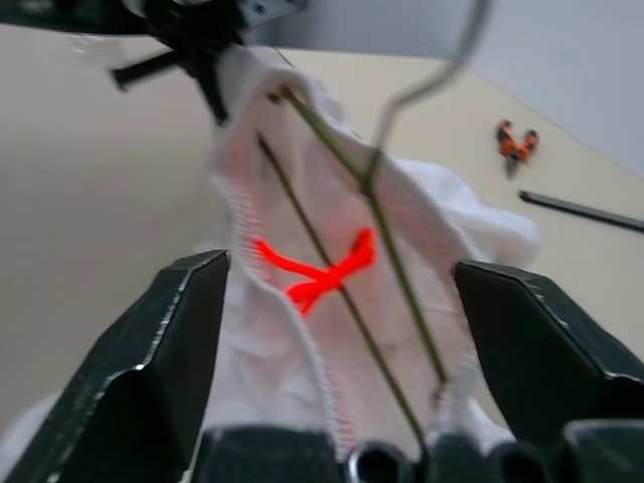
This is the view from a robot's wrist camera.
Measured from the camera, the spot at pixel (x=261, y=175) is 20.2 cm away.
The distance from the camera to the spot at pixel (x=279, y=124) comes out to 19.4 cm.
The estimated distance from the spot at pixel (x=229, y=126) to the spot at pixel (x=321, y=156) is 4.5 cm.
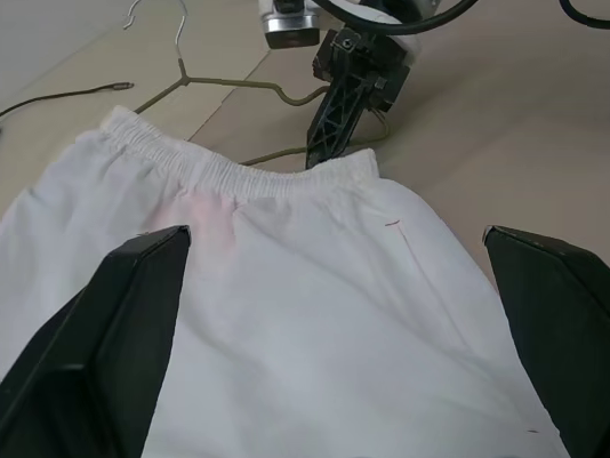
Measured from the camera, the spot at pixel (x=56, y=287) is 29.7 cm away.
The distance from the camera to the spot at pixel (x=484, y=308) comes out to 23.1 cm.
The estimated distance from the spot at pixel (x=343, y=102) to the spot at pixel (x=327, y=359) is 19.2 cm.
